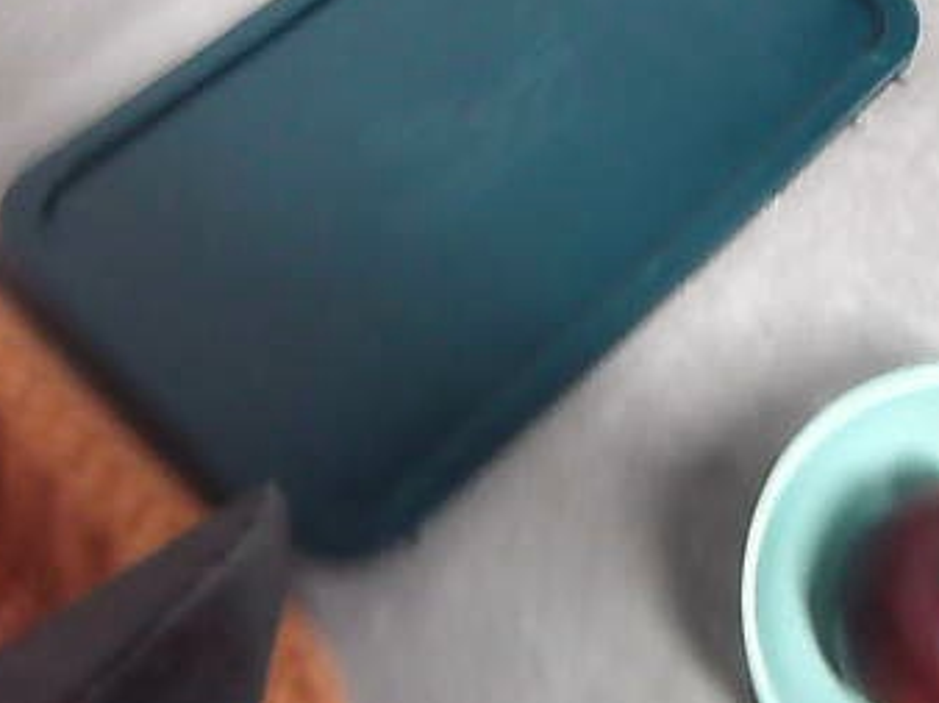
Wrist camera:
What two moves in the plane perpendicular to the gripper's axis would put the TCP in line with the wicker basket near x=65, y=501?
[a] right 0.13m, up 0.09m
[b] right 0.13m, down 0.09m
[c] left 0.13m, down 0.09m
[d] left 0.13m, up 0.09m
[c] left 0.13m, down 0.09m
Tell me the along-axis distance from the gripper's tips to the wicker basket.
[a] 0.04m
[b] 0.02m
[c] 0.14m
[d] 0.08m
[c] 0.14m
